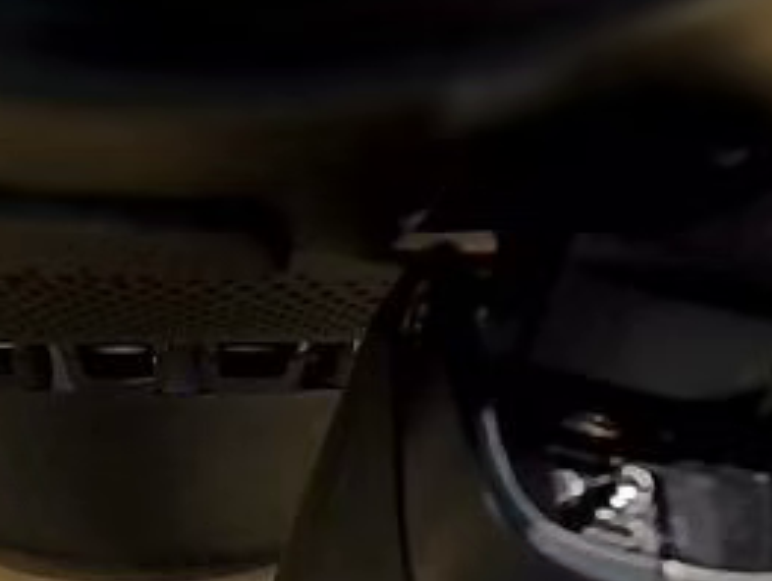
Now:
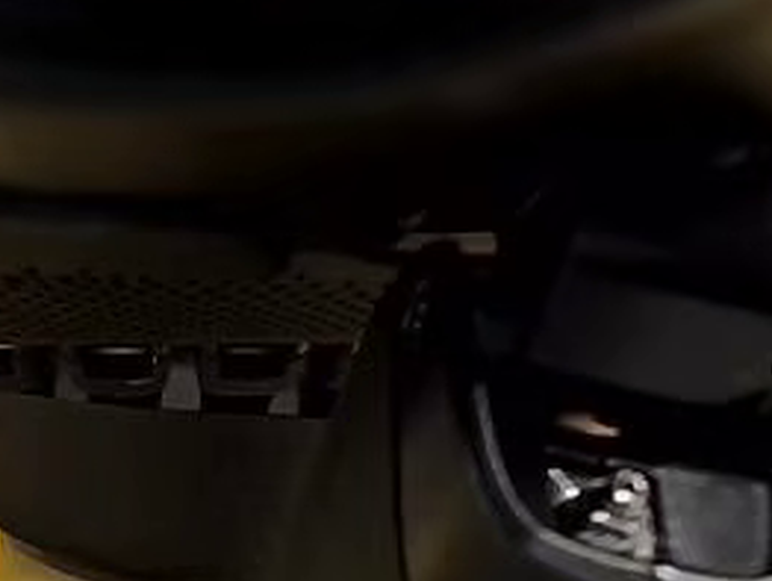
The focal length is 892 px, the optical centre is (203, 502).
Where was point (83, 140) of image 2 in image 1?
on the gripper
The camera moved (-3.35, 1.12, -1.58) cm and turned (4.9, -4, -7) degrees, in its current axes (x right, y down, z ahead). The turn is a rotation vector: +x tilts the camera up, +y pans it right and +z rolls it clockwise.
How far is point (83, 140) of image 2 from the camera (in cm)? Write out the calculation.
Same point in image 1: it moves with the camera, so can't triangulate
Depth by eye ≈ 5.1 cm
